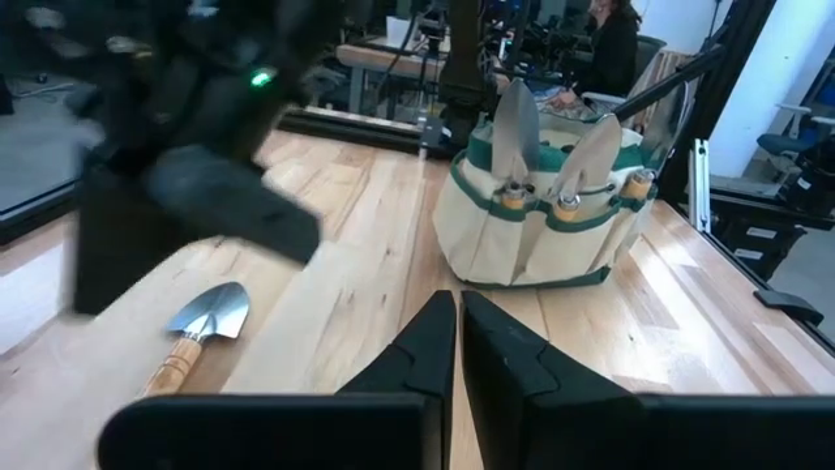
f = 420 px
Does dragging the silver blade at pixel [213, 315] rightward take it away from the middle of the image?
no
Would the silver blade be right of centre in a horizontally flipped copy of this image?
yes
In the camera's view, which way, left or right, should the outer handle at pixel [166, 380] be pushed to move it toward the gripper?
right
